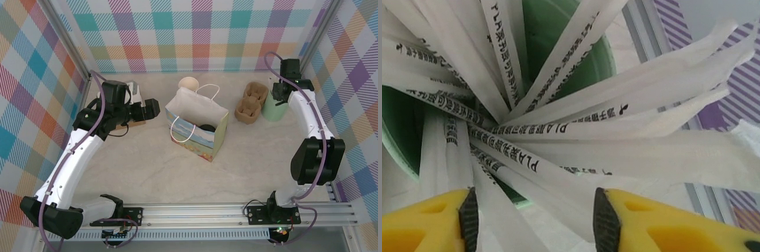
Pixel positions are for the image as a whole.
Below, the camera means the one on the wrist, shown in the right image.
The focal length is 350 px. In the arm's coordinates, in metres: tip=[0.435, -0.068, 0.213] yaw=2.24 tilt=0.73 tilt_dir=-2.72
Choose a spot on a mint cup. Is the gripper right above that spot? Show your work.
Mint cup: pixel (561, 13)
Spot straight below the gripper: (513, 195)
Gap right in the image ≈ 0.028 m
Gap up in the image ≈ 0.086 m
Image right, in the arm's axes = (cos(yaw), sin(yaw)) = (cos(2.24), sin(2.24)) = (-0.620, 0.784)
Image up, in the arm's axes = (-sin(yaw), cos(yaw)) = (-0.784, -0.620)
Move = gap right × image right + gap up × image up = 0.028 × (-0.620, 0.784) + 0.086 × (-0.784, -0.620) = (-0.085, -0.031) m
Goal = tip + move = (0.435, -0.068) + (-0.085, -0.031) = (0.350, -0.099) m
Length of the move = √((-0.085)² + (-0.031)²) = 0.090 m
Lined up (within 0.02 m)? 0.090 ≥ 0.02, so no
